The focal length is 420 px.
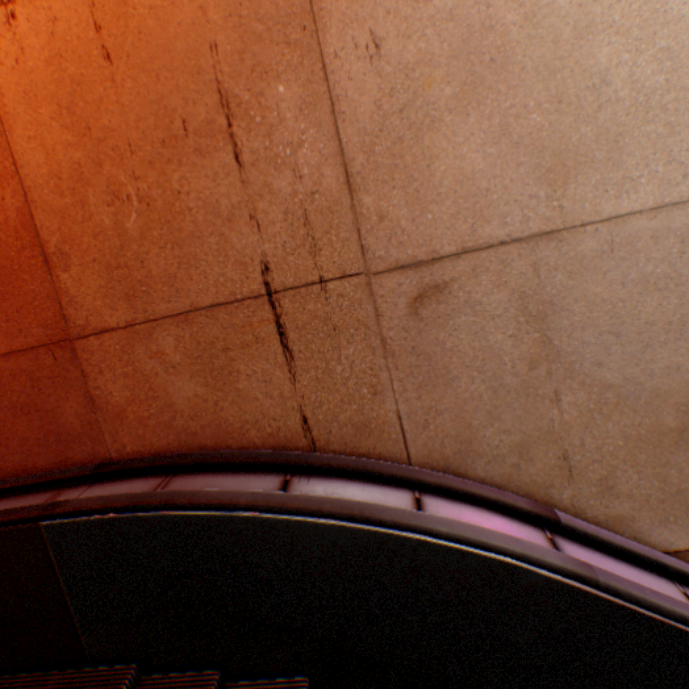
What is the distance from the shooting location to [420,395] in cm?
195

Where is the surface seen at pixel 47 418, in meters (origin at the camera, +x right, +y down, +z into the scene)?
(-1.54, 0.38, 2.13)

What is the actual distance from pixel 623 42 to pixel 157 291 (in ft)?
7.06

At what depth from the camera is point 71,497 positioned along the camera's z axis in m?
1.88

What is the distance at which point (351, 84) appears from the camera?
5.40 ft

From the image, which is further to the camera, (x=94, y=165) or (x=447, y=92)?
(x=94, y=165)

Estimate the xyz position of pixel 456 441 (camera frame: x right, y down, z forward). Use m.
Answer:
(0.51, 0.44, 1.99)

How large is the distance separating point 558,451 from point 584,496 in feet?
0.81

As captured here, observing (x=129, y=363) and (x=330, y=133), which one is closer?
(x=330, y=133)

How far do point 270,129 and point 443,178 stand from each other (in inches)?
29.9

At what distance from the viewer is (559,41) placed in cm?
156

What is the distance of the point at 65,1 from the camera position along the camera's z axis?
164 cm

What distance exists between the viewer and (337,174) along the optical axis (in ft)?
5.70

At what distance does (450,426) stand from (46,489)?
6.39 feet

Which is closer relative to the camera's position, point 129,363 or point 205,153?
point 205,153

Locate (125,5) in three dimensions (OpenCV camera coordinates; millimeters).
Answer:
(-921, -1425, 1626)

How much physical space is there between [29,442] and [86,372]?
54 centimetres

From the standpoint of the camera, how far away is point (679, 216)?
1692 millimetres

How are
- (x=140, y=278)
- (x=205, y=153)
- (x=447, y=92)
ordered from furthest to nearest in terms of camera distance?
(x=140, y=278) → (x=205, y=153) → (x=447, y=92)

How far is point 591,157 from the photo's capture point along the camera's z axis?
166 centimetres

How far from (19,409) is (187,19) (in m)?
2.05

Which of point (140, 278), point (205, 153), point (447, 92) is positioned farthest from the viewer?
point (140, 278)

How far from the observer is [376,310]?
1871 mm
